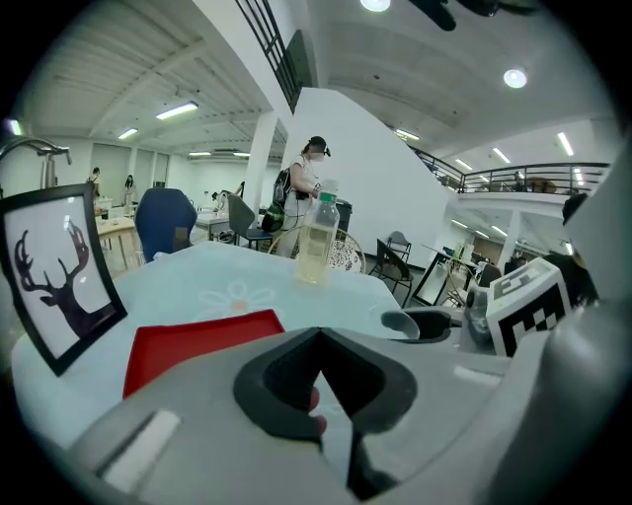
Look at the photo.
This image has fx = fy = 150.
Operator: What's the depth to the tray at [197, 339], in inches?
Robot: 5.7 inches, roughly.
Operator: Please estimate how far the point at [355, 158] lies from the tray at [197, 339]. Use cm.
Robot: About 344.0 centimeters, straight-line.
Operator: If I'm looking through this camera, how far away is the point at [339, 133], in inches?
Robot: 101.3 inches or so.
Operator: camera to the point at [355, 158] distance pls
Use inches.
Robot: Looks like 106.7 inches.
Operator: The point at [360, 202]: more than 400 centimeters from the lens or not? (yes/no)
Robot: no
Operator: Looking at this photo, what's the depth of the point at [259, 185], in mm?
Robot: Approximately 2238 millimeters.
